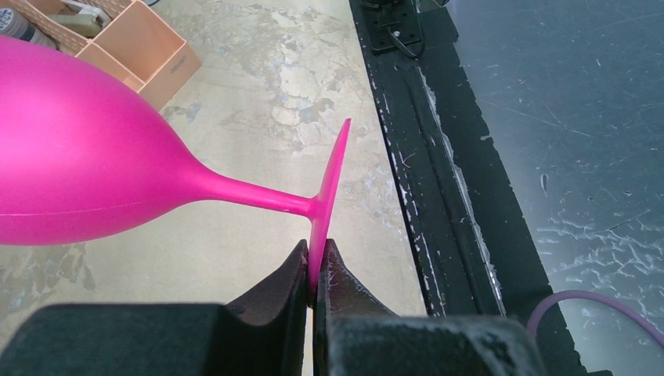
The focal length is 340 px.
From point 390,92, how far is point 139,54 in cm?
35.9

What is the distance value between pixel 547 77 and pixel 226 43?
0.441 m

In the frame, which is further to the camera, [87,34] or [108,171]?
[87,34]

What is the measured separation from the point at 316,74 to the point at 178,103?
20.2 cm

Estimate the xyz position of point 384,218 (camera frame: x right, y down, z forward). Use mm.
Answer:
(51, 30, 362)

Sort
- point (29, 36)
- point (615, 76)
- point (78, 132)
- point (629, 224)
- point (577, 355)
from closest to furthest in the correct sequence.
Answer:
point (78, 132) < point (577, 355) < point (629, 224) < point (615, 76) < point (29, 36)

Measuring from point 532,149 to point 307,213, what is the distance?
31.8cm

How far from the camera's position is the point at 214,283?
36.4cm

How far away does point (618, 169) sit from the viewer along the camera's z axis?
0.334 meters

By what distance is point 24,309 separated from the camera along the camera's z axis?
38.7 cm

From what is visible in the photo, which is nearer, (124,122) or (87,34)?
(124,122)

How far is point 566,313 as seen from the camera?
0.293 meters

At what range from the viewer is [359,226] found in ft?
1.190

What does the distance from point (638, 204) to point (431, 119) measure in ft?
0.711

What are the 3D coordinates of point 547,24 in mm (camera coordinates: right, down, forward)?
(264, -208, 416)

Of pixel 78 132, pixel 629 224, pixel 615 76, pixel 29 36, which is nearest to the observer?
pixel 78 132

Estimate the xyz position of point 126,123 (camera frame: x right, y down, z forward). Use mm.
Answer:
(-74, -24, 117)

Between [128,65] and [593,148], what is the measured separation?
1.936ft

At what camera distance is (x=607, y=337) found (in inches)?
11.09

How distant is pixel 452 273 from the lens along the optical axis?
32.5 centimetres

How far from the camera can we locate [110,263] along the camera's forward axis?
0.393 m

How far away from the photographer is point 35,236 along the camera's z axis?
0.112m

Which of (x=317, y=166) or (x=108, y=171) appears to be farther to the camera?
(x=317, y=166)
